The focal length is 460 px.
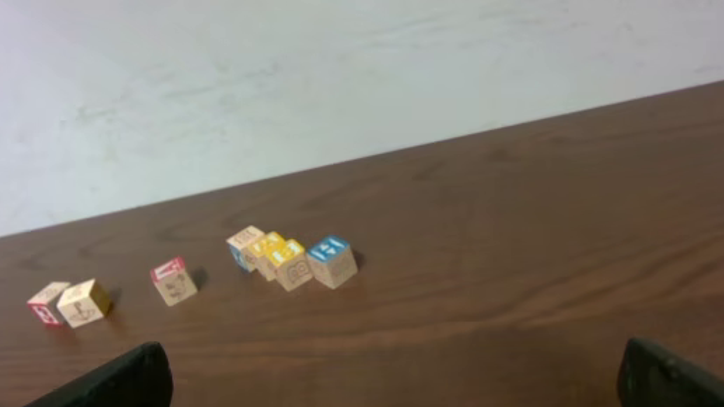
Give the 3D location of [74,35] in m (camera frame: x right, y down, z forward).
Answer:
(-0.341, -0.200, 0.559)

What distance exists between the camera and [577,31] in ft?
1.718

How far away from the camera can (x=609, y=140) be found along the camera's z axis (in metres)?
0.493

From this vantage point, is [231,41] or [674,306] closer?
[674,306]

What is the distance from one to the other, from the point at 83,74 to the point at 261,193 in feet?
0.856

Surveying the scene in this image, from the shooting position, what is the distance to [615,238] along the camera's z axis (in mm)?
355

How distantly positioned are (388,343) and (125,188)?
506 mm

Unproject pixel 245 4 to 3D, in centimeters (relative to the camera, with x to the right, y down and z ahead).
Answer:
(-13.2, -22.7, 52.8)

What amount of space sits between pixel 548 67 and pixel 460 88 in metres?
0.109

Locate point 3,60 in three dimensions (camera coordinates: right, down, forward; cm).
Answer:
(-44.0, -17.5, 58.1)

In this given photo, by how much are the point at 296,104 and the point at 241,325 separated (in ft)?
0.995

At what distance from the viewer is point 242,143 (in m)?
0.614

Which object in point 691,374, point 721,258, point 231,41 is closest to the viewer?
point 691,374

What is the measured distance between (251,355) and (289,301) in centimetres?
6.0

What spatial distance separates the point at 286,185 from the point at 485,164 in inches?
10.12

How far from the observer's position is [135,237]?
1.926 ft

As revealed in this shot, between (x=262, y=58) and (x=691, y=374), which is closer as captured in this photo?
(x=691, y=374)

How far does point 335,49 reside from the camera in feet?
1.796

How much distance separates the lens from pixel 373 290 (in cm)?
37.8

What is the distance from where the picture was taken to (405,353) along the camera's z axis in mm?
312

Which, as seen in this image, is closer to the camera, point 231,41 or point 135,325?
point 135,325

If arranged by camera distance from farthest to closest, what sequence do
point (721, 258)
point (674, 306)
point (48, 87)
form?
1. point (48, 87)
2. point (721, 258)
3. point (674, 306)

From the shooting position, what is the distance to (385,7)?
20.49 inches
